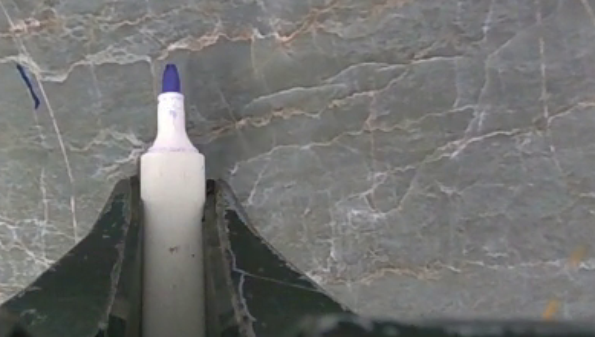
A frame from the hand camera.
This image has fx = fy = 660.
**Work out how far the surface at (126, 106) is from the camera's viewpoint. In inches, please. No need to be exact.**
6

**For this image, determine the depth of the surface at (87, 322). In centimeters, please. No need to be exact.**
7

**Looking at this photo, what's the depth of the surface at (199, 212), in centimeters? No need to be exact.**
13

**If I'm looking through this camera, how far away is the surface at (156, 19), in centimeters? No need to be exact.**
15

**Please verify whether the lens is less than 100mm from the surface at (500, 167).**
no

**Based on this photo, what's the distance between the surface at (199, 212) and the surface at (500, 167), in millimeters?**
87

